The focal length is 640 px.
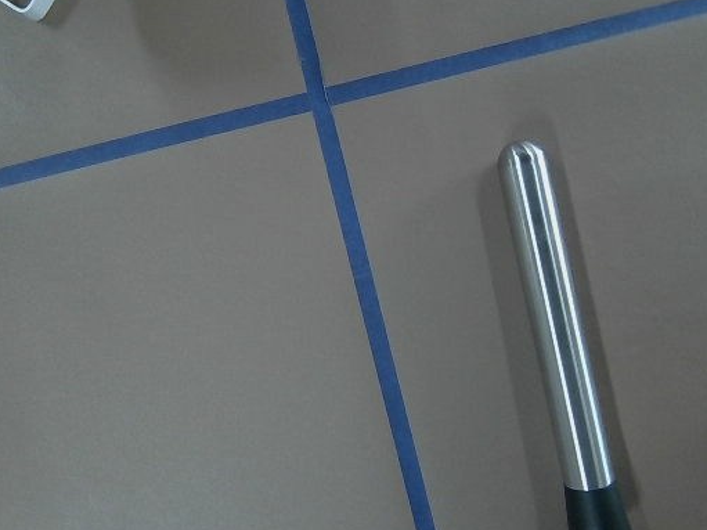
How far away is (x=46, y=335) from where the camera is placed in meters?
0.338

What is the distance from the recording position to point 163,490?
343 millimetres

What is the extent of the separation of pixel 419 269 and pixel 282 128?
0.101m

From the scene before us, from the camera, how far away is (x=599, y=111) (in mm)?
323

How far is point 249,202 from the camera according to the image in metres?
0.331

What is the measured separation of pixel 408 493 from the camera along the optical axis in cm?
34.0

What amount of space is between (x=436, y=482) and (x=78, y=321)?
0.670 feet

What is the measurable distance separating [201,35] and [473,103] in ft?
0.467

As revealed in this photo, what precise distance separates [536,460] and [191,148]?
241 millimetres

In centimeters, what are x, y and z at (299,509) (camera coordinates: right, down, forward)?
(-2.8, 12.9, 34.2)

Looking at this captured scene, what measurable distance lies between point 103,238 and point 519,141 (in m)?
0.216

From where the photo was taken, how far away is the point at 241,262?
333 mm

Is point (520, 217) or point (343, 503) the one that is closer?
point (520, 217)

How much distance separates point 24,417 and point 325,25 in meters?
0.256

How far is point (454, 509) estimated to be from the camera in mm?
340

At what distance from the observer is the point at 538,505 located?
338 mm

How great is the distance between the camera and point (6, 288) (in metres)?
0.337

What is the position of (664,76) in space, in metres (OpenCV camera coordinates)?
(0.158, -0.096, 0.321)

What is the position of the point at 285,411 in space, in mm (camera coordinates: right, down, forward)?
(-35, 76, 338)

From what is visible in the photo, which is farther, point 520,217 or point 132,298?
point 132,298
